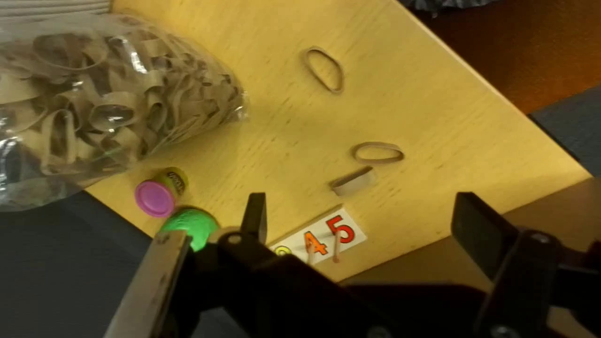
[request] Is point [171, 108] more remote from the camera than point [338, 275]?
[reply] no
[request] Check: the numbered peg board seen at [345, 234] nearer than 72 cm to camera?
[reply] yes
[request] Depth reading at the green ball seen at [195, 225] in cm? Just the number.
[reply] 43.2
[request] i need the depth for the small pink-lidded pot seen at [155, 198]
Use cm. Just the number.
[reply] 41.7
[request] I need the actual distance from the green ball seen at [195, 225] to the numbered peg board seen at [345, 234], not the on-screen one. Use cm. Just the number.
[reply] 18.9
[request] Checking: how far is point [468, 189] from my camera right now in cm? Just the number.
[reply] 38.3
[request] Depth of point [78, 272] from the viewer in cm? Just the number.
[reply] 49.4
